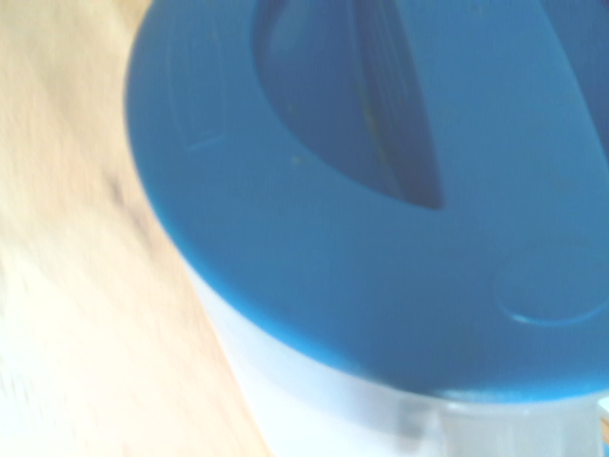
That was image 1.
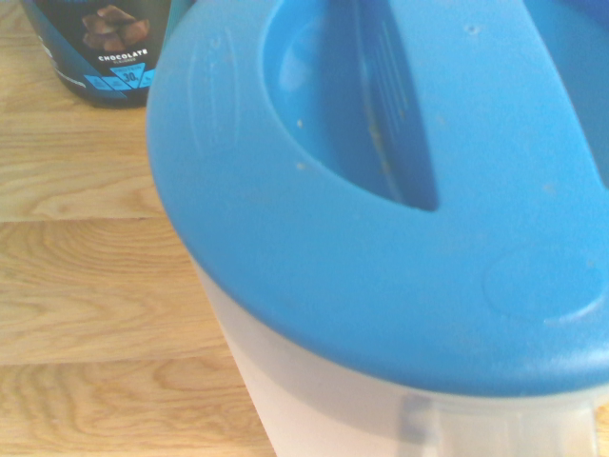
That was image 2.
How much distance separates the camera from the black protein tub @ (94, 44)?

It's roughly 37.9 cm from the lens.

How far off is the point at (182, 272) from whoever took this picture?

About 36.1 cm.

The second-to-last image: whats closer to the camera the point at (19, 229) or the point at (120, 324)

The nearer one is the point at (19, 229).

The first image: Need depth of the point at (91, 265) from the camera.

I'd say 37.3 cm.

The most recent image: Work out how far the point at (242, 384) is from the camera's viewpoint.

It's roughly 32.4 cm from the lens.

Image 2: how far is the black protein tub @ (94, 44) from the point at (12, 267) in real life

roughly 15.2 cm

